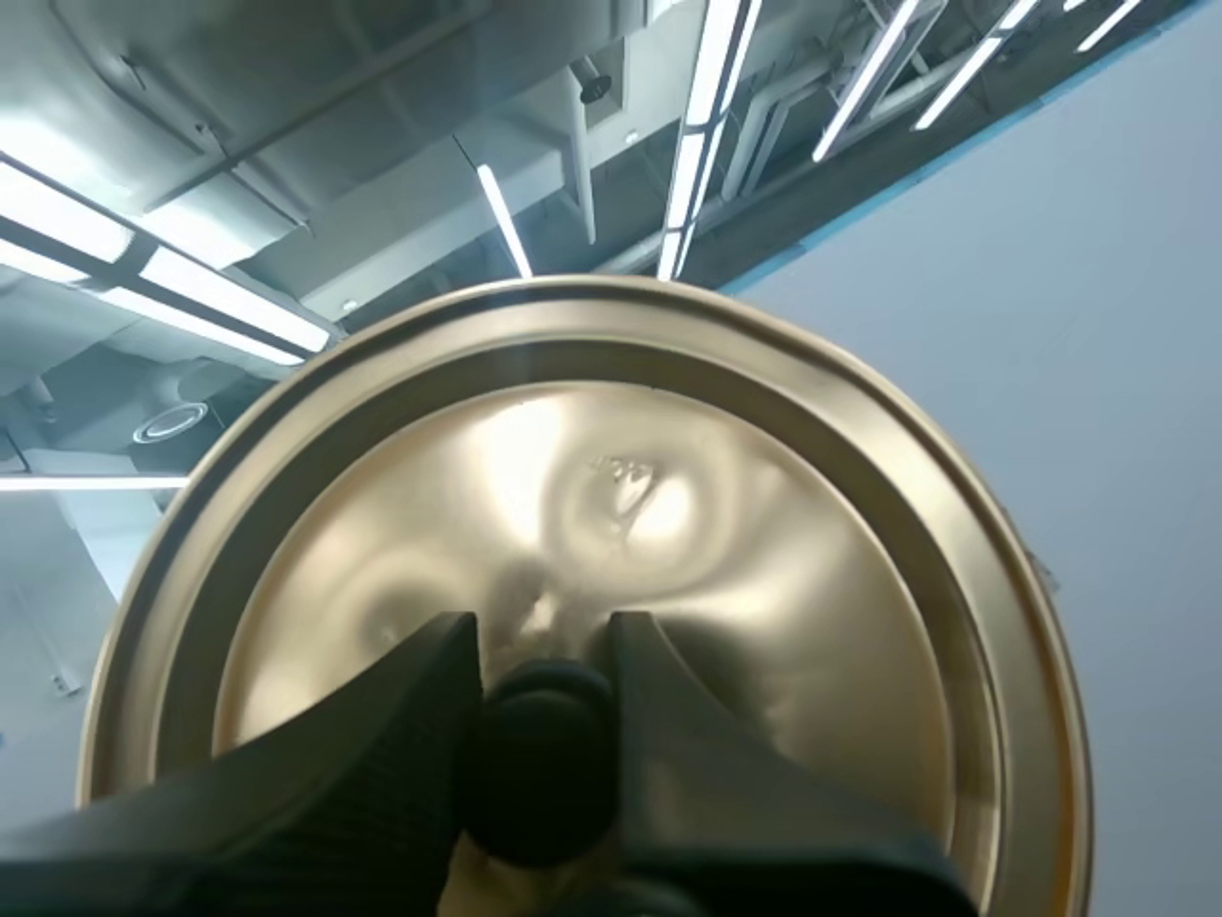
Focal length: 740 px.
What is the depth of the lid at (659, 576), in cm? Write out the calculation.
Physical size ≈ 16.2 cm
Endpoints: (168, 513), (1056, 627)
Size in pixels = √((1056 - 168)² + (627 - 513)²) = 895 px
Depth = focal length × physical size / size in pixels = 740 × 16.2 / 895 = 13.4 cm
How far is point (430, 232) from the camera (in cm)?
348.1
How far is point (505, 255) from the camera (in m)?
4.159
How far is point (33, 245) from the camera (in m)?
1.545
